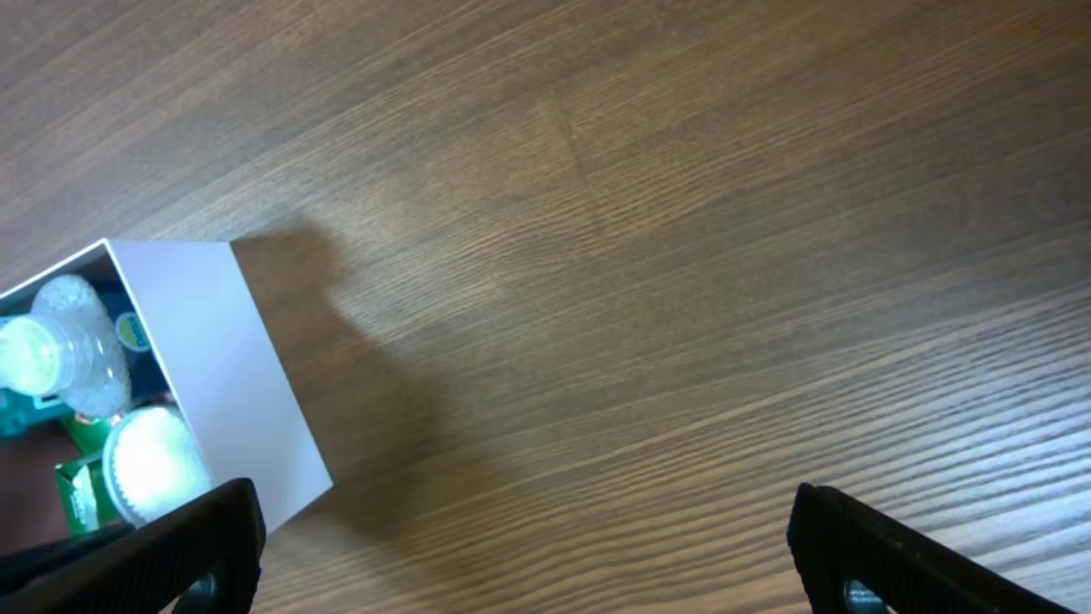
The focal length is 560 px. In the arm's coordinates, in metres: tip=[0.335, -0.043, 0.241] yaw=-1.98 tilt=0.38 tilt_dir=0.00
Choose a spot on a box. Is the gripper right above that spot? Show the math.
Box: at (183, 280)
Going straight down, the gripper lands at: (605, 327)
Error right in the image ≈ -0.258 m
Error up in the image ≈ 0.028 m
Image right, in the arm's axes = (cos(yaw), sin(yaw)) = (cos(-1.98), sin(-1.98)) = (-0.398, -0.917)
Image up, in the arm's axes = (-sin(yaw), cos(yaw)) = (0.917, -0.398)
Move = error right × image right + error up × image up = -0.258 × (-0.398, -0.917) + 0.028 × (0.917, -0.398) = (0.128, 0.225) m
New position = tip + move = (0.335, -0.043) + (0.128, 0.225) = (0.463, 0.182) m
Distance to move = √(0.128² + 0.225²) = 0.259 m
Lined up (within 0.02 m)? 0.259 ≥ 0.02, so no
